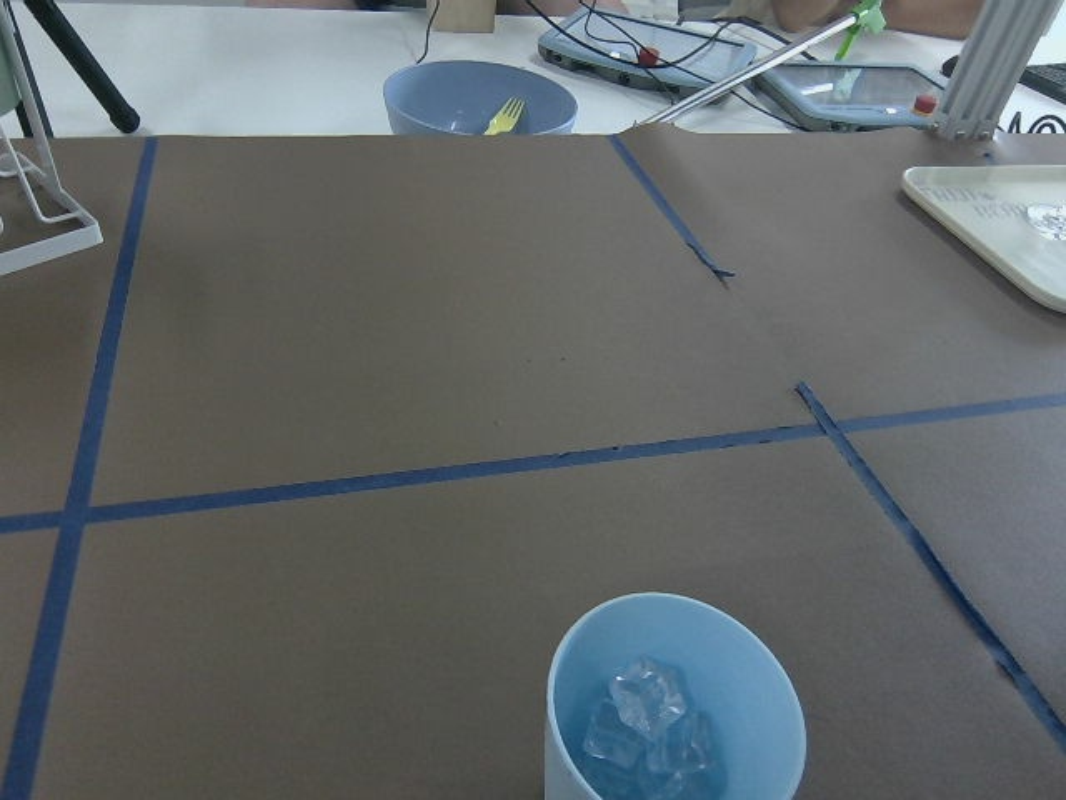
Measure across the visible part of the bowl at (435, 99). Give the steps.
Real span: about 19.3 cm
Edge pixels: (385, 97), (573, 97)
Span in pixels = 573 - 385 = 188 px
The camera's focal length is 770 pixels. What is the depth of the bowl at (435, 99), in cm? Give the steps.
Distance from the camera = focal length * real span / span in pixels = 770 * 19.3 / 188 = 79.0 cm
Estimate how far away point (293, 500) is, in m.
0.373
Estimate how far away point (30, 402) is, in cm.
40.1
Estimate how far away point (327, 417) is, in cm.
41.7
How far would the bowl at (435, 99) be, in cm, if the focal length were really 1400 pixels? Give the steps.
Distance from the camera = focal length * real span / span in pixels = 1400 * 19.3 / 188 = 143.7 cm
